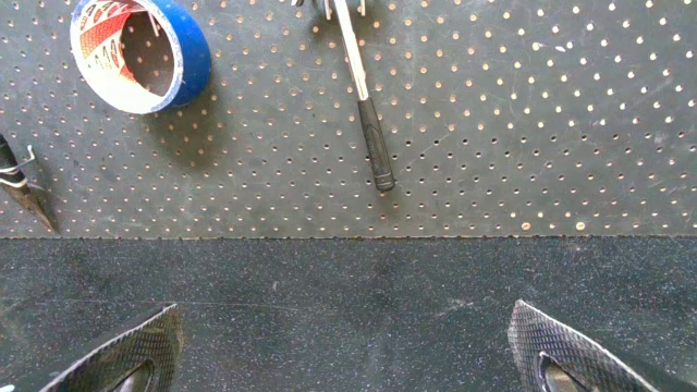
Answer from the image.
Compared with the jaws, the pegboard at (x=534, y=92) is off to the right.
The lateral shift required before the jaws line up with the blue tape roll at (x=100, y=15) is 9 in to the left.
